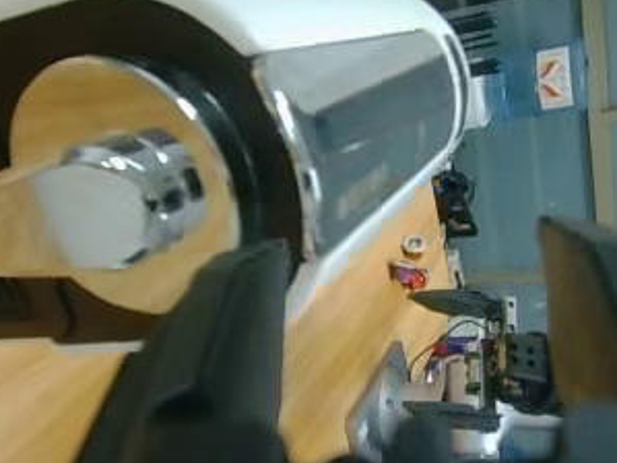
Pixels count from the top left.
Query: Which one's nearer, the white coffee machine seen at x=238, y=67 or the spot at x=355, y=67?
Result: The white coffee machine seen at x=238, y=67.
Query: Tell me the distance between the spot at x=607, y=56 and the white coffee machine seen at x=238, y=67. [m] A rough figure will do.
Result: 2.45 metres.
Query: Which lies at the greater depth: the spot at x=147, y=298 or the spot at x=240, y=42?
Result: The spot at x=147, y=298.
